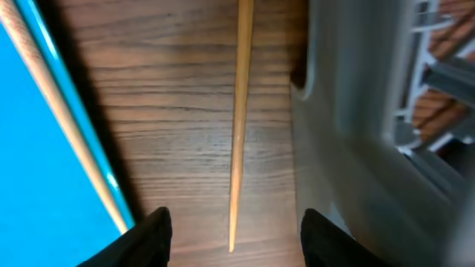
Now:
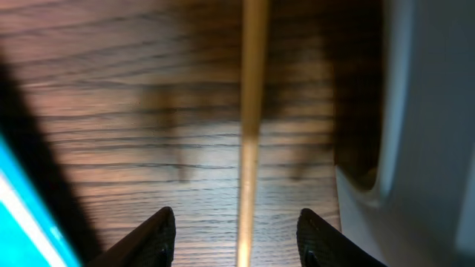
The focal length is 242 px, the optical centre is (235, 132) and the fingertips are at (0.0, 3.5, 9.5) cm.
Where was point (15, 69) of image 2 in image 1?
[75, 31]
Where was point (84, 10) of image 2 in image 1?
out of view
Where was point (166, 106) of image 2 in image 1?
[183, 62]
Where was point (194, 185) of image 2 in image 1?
[199, 124]
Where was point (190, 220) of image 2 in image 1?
[196, 154]
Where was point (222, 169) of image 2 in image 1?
[220, 112]
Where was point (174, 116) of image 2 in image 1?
[187, 70]
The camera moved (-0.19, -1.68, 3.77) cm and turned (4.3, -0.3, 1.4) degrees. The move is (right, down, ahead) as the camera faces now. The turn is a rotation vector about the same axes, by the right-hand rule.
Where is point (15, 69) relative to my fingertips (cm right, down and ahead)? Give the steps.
In image 1: (75, 31)
Lens distortion: small
Without the rotation = (75, 31) rotated by (-4.3, 0.3, -1.4) degrees = (79, 56)
Disparity in x = 79 - 15 = 64 px
Pixels from centre = 79 - 235 = -156 px
Depth = (focal length * move right - pixels from centre * move ahead) / disparity = (242 * (-0.19) - (-156) * 3.77) / 64 = (-45.98 - (-588.12)) / 64 = 542.14 / 64 = 8.5 cm
Right of the camera = (x - centre x) * depth / focal length = (15 - 235) * 8.5 / 242 = -7.7 cm
Down from the camera = (y - centre y) * depth / focal length = (69 - 132) * 8.5 / 242 = -2.2 cm
Offset = (right, down, depth) - fingertips = (-7.7, -2.2, 8.5) - (0.0, 3.5, 9.5) = (-7.7, -5.7, -1.0) cm
Is that point where the fingertips would close? no
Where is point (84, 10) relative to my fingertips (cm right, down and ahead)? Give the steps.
In image 1: out of view, so can't triangulate
Depth: about 7.5 cm
Right of the camera = (x - centre x) * depth / focal length = (84 - 235) * 7.5 / 242 = -4.7 cm
Down from the camera = (y - centre y) * depth / focal length = (10 - 132) * 7.5 / 242 = -3.8 cm
Offset = (right, down, depth) - fingertips = (-4.7, -3.8, 7.5) - (0.0, 3.5, 9.5) = (-4.7, -7.3, -2.0) cm
Is that point where the fingertips would close? no
